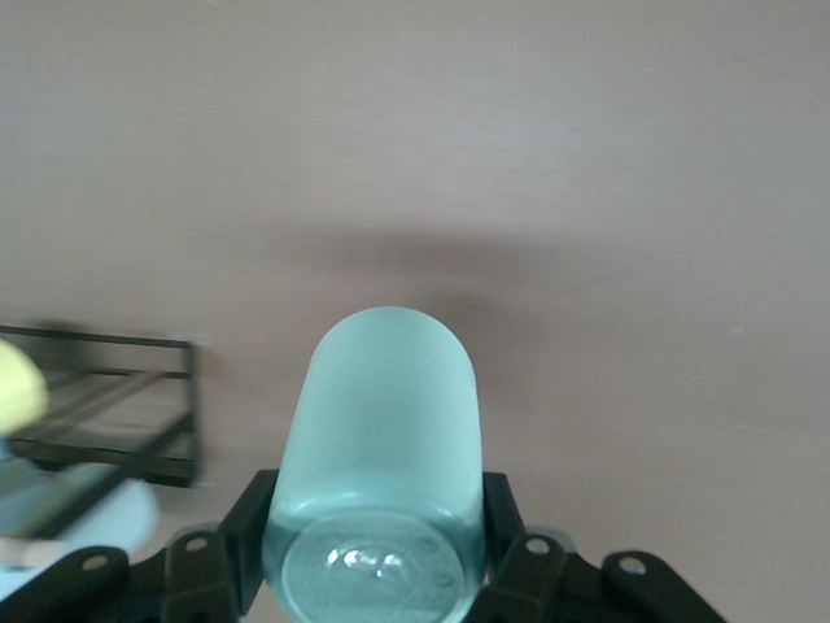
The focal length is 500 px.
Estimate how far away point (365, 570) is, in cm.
12.5
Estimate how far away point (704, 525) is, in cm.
41.6
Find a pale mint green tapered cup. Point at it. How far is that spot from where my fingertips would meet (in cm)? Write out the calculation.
Where the fingertips would meet: at (385, 496), depth ~ 16.4 cm
Pale mint green tapered cup: at (372, 539), depth ~ 12.2 cm
Ahead = object depth - fingertip depth = 12.2 - 16.4 = -4.2 cm
Right of the fingertips ~ 0.0 cm
Down from the fingertips ~ -0.5 cm
Distance = sqrt(ahead**2 + right**2 + down**2) = sqrt((-4.2)**2 + 0.0**2 + (-0.5)**2) = 4.2 cm
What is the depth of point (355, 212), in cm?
37.7
